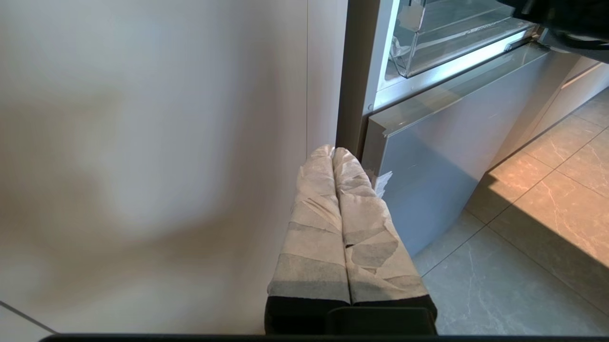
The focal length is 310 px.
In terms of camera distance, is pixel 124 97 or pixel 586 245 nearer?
pixel 124 97

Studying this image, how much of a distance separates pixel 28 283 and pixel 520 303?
1.379 meters

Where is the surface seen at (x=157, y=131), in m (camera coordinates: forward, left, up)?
(0.362, 0.170, 0.048)

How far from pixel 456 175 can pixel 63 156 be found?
897mm

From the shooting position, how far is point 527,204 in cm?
141.9

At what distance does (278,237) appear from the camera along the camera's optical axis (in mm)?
675

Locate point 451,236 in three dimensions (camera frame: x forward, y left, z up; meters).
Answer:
(1.298, -0.622, -0.267)

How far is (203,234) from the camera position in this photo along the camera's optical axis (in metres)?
0.522

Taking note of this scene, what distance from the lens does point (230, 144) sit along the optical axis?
441 millimetres

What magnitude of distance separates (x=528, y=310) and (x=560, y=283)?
7.79 inches

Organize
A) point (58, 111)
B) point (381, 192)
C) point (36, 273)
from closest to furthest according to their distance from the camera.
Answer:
point (58, 111) < point (36, 273) < point (381, 192)

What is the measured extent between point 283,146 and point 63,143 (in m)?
0.288

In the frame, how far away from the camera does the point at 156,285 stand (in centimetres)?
53.0

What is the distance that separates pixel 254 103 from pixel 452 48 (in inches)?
17.86

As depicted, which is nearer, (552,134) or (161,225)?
(161,225)

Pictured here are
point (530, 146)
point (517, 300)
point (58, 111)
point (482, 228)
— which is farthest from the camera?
point (530, 146)

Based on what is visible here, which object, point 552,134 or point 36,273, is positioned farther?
point 552,134

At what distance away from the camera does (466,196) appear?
1124 mm

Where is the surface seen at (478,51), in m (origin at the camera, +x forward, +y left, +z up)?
(0.668, -0.378, 0.264)

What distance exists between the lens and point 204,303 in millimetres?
664

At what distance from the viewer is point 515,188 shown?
4.869ft

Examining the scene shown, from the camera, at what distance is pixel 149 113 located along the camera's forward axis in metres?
0.343

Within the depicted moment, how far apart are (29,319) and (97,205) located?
201 millimetres
